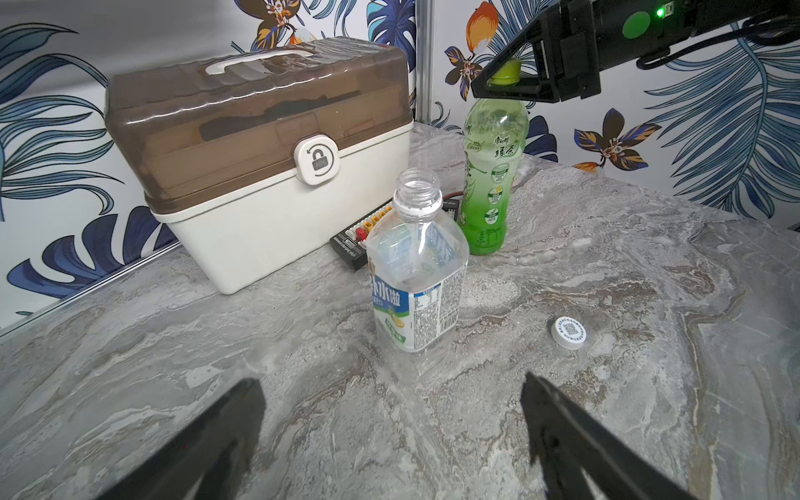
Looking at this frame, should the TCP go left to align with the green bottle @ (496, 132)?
nope
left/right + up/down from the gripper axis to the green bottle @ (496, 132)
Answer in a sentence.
The gripper should go 3.9 inches to the right and 1.9 inches up.
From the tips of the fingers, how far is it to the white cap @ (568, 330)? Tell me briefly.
Distance from the fingertips to the white cap @ (568, 330): 10.7 inches.
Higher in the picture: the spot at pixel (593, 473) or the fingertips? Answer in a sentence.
In the picture, the fingertips appear higher than the spot at pixel (593, 473).
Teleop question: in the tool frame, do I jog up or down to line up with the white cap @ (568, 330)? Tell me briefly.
You'd move down.
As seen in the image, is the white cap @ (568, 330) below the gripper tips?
Nope.
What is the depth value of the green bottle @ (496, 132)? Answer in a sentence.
The green bottle @ (496, 132) has a depth from the camera of 10.9 inches.
